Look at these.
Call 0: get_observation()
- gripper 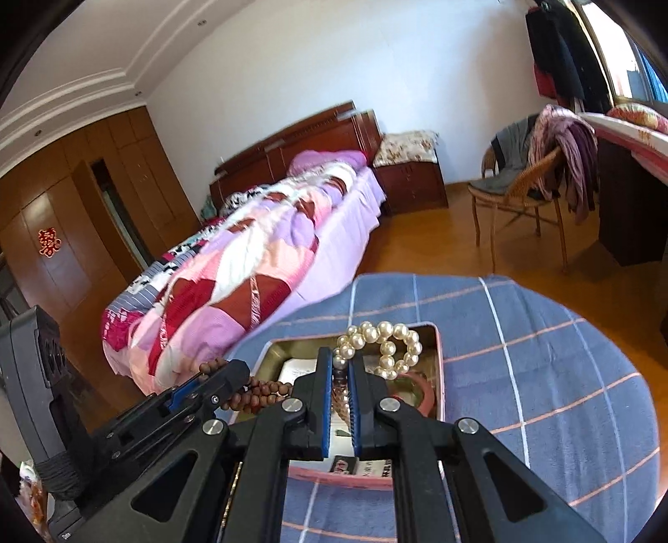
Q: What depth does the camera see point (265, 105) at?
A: Roughly 6.6 feet from the viewpoint.
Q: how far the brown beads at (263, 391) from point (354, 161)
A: ~6.1 feet
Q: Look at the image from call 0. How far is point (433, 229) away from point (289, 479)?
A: Approximately 5.7 feet.
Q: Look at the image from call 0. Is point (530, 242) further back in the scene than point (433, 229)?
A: no
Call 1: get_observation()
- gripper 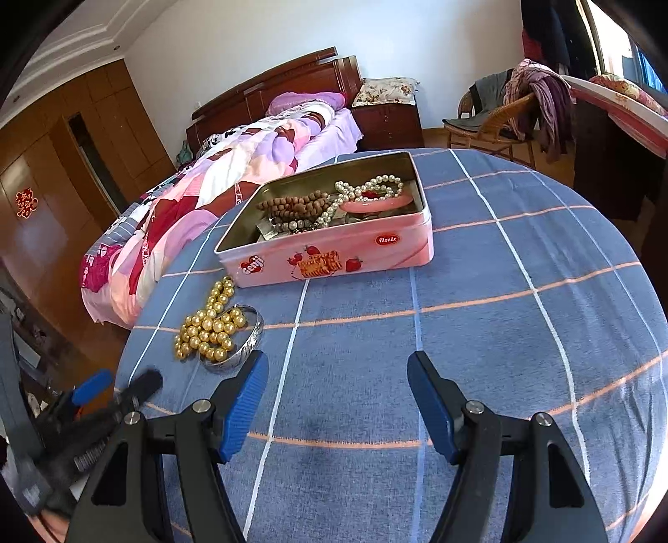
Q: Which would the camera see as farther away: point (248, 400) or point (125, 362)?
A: Point (125, 362) is further away.
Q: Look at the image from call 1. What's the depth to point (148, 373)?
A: Somewhere near 0.5 feet.
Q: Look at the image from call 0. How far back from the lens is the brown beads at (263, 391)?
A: 0.5 feet or so.
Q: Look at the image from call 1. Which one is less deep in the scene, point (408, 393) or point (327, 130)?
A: Closer: point (408, 393)
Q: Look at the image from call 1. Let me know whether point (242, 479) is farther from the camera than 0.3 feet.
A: yes
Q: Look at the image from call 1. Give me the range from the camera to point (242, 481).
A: I'd estimate 0.4 feet.
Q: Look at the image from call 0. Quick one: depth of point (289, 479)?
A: 0.6 feet from the camera.
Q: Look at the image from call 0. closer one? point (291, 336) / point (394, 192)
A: Point (291, 336) is nearer the lens.
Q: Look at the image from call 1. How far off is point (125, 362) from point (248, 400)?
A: I'd say 0.8 feet.
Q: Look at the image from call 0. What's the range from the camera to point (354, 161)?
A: It's roughly 5.7 feet from the lens.
